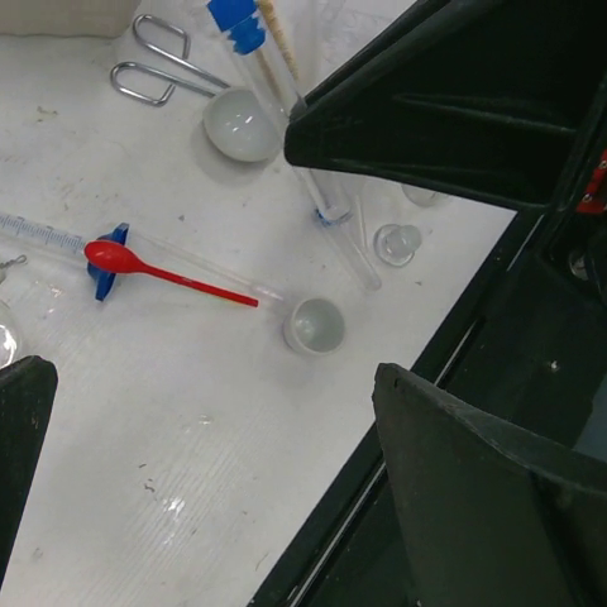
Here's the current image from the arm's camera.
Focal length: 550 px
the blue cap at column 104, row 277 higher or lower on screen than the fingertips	higher
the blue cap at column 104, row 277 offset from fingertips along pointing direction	6.4 in
